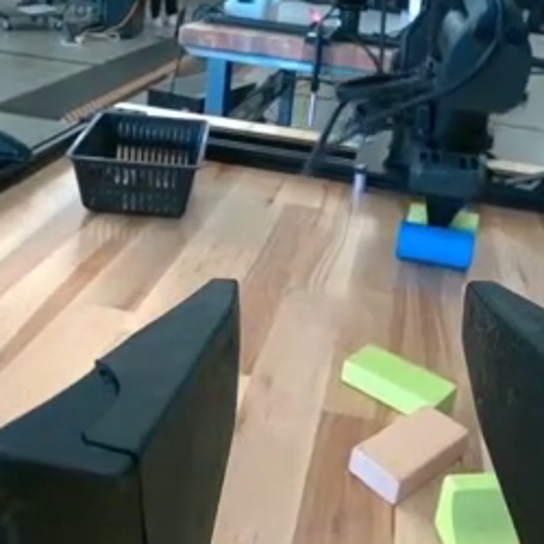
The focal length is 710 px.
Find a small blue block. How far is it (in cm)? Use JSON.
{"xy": [434, 244], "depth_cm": 60.2}
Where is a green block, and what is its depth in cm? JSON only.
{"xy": [379, 373], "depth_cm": 41.9}
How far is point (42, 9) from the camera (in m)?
4.643
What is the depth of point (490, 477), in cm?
31.7
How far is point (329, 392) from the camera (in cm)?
41.4
